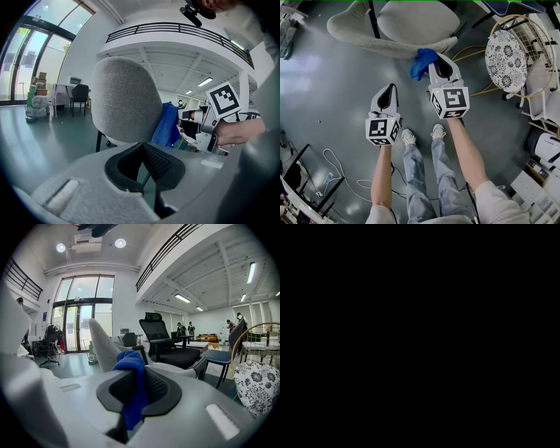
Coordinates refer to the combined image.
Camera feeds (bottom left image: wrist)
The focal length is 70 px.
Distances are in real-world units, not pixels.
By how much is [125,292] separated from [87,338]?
116.36 inches

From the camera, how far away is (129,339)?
1865 mm

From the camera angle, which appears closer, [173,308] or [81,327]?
[81,327]

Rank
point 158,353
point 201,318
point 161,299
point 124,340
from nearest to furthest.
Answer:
point 158,353
point 124,340
point 161,299
point 201,318

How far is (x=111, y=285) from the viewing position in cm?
293.3

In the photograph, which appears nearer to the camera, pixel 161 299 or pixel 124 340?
pixel 124 340

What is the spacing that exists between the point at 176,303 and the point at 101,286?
4.51 metres

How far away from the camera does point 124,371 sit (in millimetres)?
91

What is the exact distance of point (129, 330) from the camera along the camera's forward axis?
2353 mm

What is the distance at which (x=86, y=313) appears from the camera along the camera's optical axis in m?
2.56

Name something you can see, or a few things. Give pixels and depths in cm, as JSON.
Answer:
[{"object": "black office chair", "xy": [159, 341], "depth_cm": 53.8}, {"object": "cloth", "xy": [130, 368], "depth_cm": 9.4}]

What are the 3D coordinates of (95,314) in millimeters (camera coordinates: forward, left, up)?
(2751, 2236, 971)

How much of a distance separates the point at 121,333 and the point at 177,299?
3427 mm

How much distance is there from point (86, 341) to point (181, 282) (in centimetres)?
468.3

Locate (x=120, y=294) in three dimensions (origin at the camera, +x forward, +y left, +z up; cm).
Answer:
(294.9, 109.0, 200.2)

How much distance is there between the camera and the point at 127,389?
0.09 meters

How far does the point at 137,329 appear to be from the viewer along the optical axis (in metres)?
3.31

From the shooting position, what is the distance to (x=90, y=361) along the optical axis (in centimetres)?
150.2
